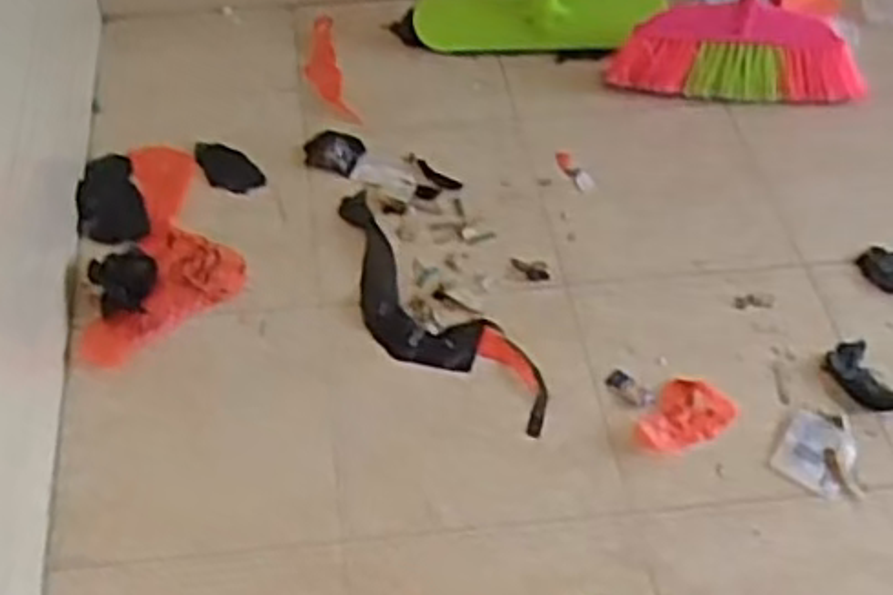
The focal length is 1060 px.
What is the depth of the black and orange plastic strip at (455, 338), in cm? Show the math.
Edges: (339, 214), (545, 421)
Real span: about 33.7 cm
Apparent span = sqrt((545 - 339)^2 + (421 - 214)^2) = 292 px
Depth = focal length * real span / apparent span = 1060 * 33.7 / 292 = 122.3 cm
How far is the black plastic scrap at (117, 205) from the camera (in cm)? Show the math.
Edges: (112, 153), (112, 245)
Real span: about 11.5 cm
Apparent span = 245 - 153 = 92 px
Depth = focal length * real span / apparent span = 1060 * 11.5 / 92 = 132.5 cm
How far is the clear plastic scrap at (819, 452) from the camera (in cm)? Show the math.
Edges: (770, 452), (857, 452)
Real span: about 9.2 cm
Apparent span = 857 - 770 = 87 px
Depth = focal length * real span / apparent span = 1060 * 9.2 / 87 = 112.1 cm
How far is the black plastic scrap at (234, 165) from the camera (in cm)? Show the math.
Edges: (193, 153), (266, 183)
Real span: about 10.1 cm
Apparent span = sqrt((266 - 193)^2 + (183 - 153)^2) = 79 px
Depth = focal length * real span / apparent span = 1060 * 10.1 / 79 = 135.5 cm
